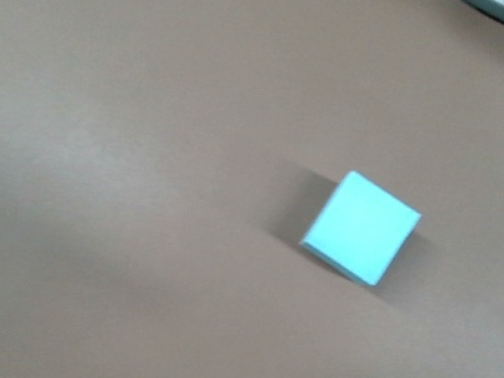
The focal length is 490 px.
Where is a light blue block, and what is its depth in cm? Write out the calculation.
Pixel: (362, 228)
Edges: (335, 268), (385, 192)
Size in pixels = sqrt((385 - 335)**2 + (268 - 192)**2) = 91 px
True size ~ 6.5 cm
Distance from the camera = focal length * true size / size in pixels = 490 * 6.5 / 91 = 35.0 cm
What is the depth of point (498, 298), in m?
0.40
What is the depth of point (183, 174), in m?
0.41
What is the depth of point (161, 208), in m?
0.41
